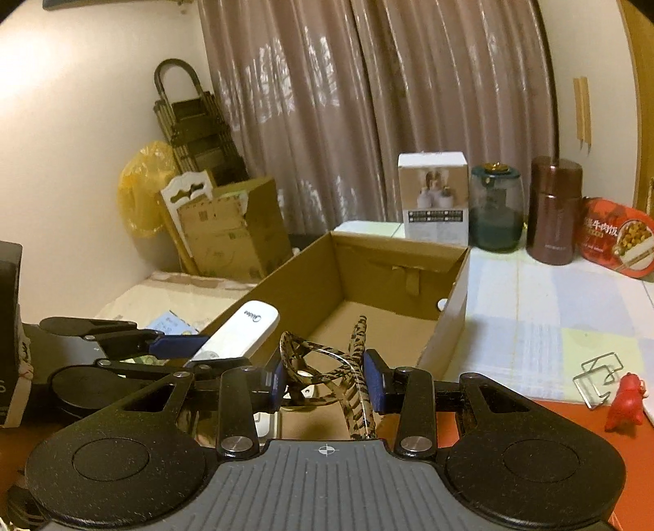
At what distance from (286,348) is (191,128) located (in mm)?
1880

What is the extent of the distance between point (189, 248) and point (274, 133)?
33.44 inches

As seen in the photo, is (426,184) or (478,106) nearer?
(426,184)

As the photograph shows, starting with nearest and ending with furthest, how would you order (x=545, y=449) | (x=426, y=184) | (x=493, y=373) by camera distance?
(x=545, y=449)
(x=493, y=373)
(x=426, y=184)

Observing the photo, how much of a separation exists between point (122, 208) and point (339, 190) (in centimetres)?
119.7

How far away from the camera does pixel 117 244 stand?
1.33 metres

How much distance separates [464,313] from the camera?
15.16 inches

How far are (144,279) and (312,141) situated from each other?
121.1 cm

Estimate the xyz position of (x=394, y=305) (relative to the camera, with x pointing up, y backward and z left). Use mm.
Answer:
(-35, -457, -103)

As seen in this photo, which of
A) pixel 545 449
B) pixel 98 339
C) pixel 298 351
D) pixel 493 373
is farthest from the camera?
pixel 493 373

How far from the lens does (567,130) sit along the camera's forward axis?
80.1cm

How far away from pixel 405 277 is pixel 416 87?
3.980 ft

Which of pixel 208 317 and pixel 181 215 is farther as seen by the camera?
pixel 181 215

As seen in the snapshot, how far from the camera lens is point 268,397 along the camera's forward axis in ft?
0.31

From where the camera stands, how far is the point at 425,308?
0.43 meters

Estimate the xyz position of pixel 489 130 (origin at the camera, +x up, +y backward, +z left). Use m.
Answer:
(0.689, -1.118, -0.741)

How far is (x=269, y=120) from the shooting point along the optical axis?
1.60 meters

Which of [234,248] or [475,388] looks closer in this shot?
[475,388]

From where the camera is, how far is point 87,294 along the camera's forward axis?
121.0cm

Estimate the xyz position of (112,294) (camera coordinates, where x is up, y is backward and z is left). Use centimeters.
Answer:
(-6.1, -133.5, 113.7)

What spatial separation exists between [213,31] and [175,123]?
28.04 inches

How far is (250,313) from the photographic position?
0.25 m

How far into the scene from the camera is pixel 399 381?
9.6 centimetres
